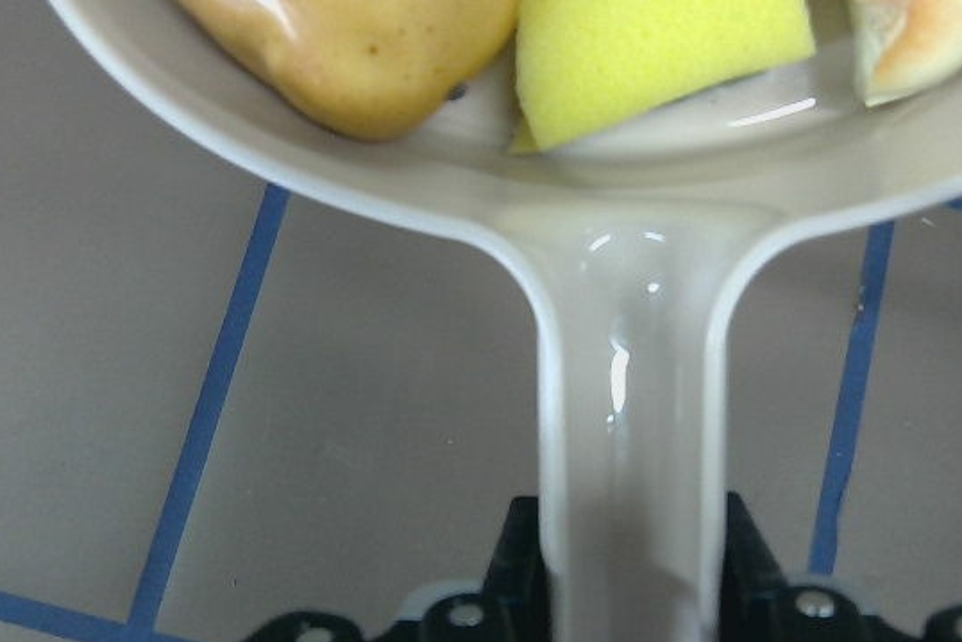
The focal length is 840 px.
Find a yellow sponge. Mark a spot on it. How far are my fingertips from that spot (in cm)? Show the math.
Where the fingertips would meet: pixel (625, 544), depth ≈ 15.9 cm
Yellow sponge: pixel (644, 8), depth ≈ 16.8 cm
Ahead = object depth − fingertip depth = 16.8 − 15.9 = 0.9 cm
Right of the fingertips ≈ 0.4 cm
Down from the fingertips ≈ -10.5 cm
Distance = √(ahead² + right² + down²) = √(0.9² + 0.4² + (-10.5)²) = 10.5 cm
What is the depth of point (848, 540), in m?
0.31
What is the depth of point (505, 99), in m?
0.18
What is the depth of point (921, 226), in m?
0.34
